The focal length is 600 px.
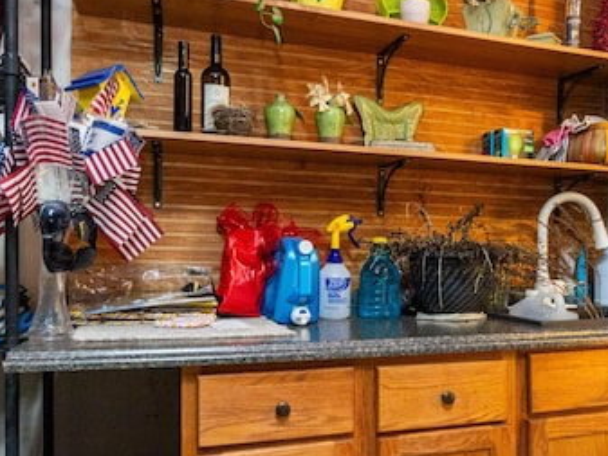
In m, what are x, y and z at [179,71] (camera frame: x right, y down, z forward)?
(-0.36, -0.47, 1.90)

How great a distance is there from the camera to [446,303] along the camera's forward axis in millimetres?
1701

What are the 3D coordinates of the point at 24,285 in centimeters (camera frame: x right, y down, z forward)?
(-80, 17, 187)

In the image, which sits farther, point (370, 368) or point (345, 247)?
point (345, 247)

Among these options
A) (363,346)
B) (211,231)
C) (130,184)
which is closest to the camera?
(363,346)

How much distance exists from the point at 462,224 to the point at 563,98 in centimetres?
77

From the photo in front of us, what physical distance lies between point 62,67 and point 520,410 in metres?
1.63

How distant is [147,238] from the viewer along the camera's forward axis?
1.60m

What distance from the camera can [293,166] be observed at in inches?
80.2

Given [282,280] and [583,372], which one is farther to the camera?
[282,280]

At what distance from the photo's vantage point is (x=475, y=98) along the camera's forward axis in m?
2.20

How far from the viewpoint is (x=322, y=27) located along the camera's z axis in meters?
1.92

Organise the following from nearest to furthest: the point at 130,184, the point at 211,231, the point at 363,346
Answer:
the point at 363,346 → the point at 130,184 → the point at 211,231

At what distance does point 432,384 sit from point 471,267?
45cm

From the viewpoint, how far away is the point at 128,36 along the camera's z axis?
196 centimetres

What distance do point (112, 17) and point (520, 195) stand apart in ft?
4.92

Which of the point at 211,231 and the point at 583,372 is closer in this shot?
the point at 583,372

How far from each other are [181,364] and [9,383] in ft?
1.43

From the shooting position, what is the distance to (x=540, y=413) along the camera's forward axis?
4.67 ft

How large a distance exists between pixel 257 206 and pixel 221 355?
0.80m

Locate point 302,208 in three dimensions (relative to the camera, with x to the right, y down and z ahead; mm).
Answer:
(1, -65, 2047)

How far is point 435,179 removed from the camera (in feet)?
7.02

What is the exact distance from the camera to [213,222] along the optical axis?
198cm
